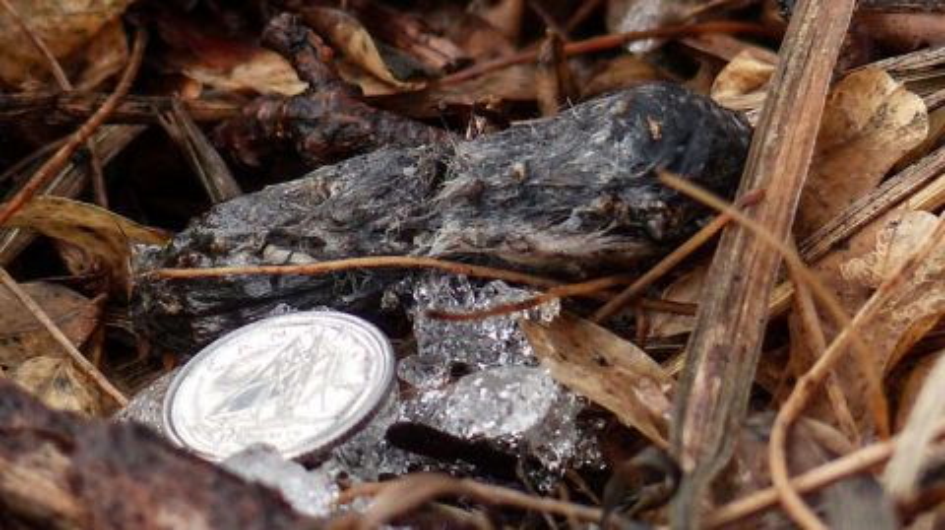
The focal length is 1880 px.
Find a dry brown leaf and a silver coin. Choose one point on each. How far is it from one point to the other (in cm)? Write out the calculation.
Dry brown leaf: at (859, 144), depth: about 14.7 cm
Silver coin: at (280, 387), depth: about 14.1 cm
Difference across the image: about 4.8 cm
Depth difference = 14.7 - 14.1 = 0.6 cm
Straight-line distance = sqrt(difference across the image^2 + depth difference^2) = sqrt(4.8^2 + 0.6^2) = 4.8 cm
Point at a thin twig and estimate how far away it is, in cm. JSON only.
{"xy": [353, 265], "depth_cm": 14.8}
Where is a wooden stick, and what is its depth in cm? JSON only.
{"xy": [609, 46], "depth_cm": 17.8}
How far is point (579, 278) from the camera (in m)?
0.146
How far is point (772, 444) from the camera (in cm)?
12.2
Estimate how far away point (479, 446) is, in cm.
13.9
